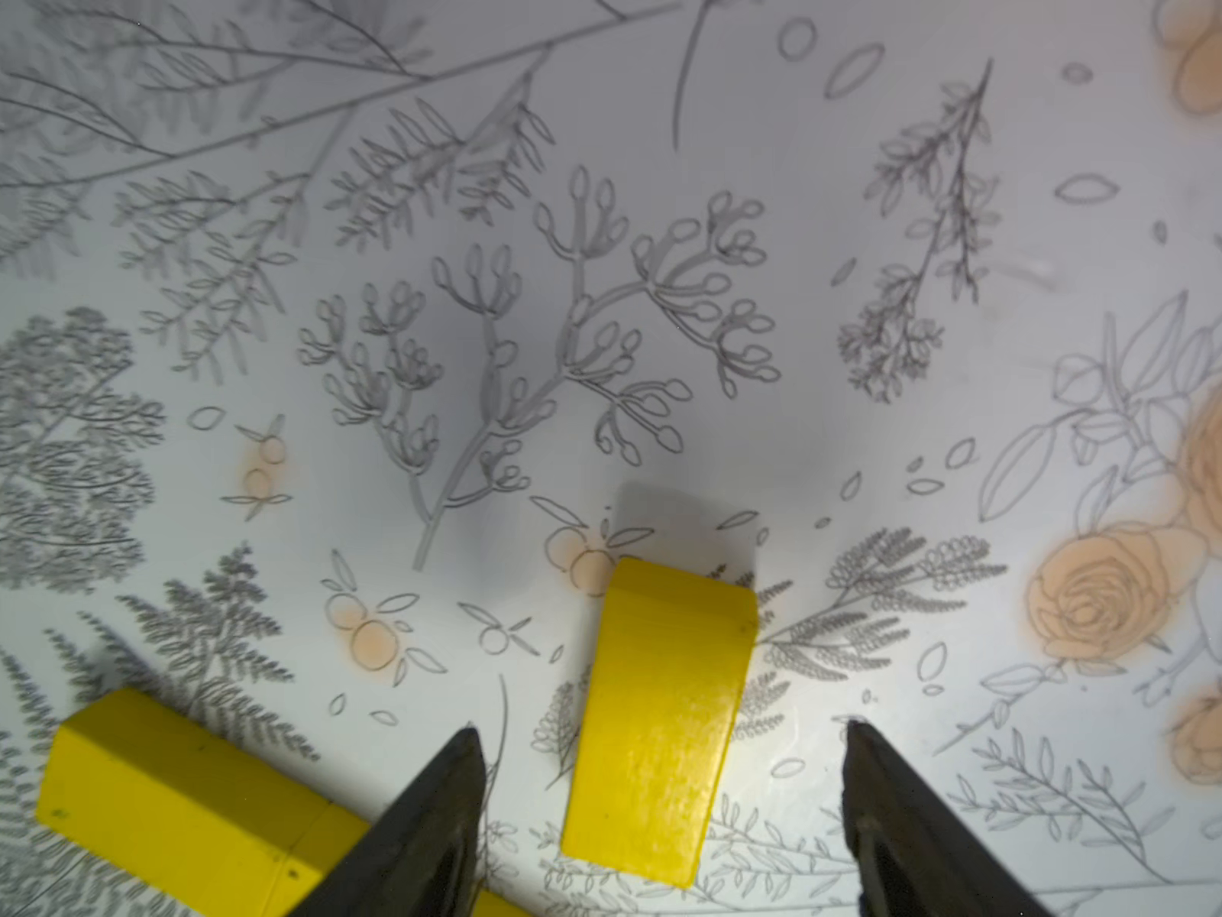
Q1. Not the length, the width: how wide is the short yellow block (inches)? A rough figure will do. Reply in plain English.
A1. Just about 1 inch.

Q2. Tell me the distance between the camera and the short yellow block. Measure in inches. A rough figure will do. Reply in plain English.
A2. 4 inches or so.

